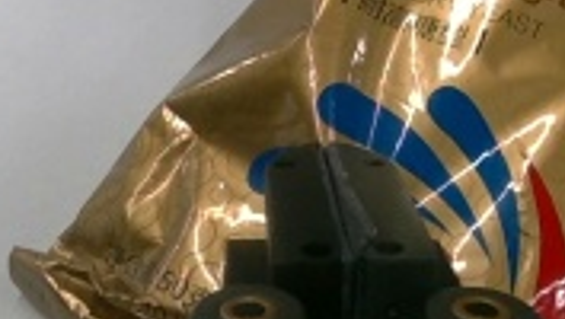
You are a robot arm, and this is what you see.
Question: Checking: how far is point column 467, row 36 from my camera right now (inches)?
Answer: 4.6

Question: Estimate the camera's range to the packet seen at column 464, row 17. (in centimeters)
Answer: 11.8

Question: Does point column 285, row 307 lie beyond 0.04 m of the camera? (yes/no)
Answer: yes

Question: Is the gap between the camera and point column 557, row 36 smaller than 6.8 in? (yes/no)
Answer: yes

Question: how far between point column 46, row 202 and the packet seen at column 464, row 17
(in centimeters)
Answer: 8.7

